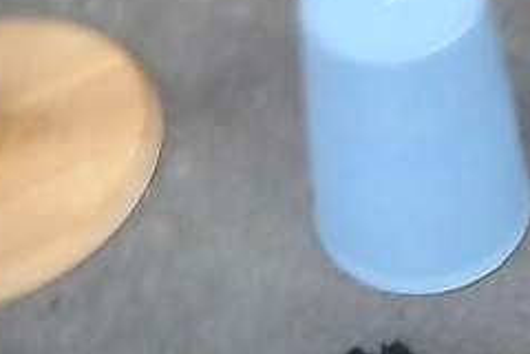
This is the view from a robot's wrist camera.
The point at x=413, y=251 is 24 mm above the table.
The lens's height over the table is 311 mm.
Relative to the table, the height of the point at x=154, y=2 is 0 mm.
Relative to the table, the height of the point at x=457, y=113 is 79 mm.
